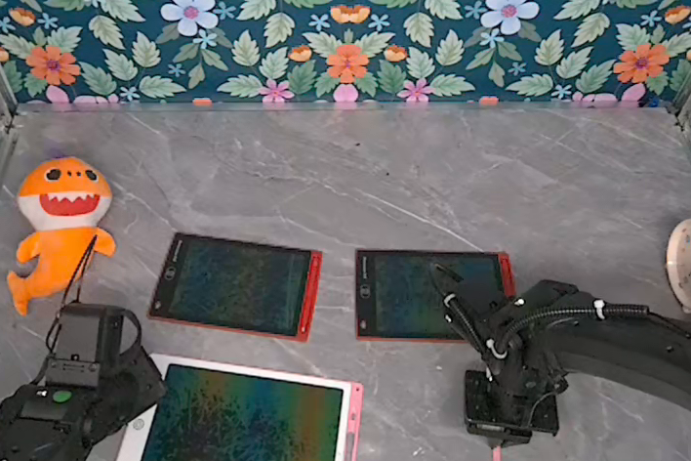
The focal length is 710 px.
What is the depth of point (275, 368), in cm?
93.9
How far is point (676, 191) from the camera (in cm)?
111.8
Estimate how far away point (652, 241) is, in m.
1.062
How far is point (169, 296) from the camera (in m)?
1.002
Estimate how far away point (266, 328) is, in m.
0.977
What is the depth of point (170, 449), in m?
0.867
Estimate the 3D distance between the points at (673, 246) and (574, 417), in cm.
29.5
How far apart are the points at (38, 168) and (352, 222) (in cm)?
46.5
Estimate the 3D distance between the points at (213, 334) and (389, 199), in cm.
34.2
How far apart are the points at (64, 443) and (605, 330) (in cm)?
45.8
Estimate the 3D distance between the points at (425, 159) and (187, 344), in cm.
47.4
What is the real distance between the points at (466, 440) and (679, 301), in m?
0.370
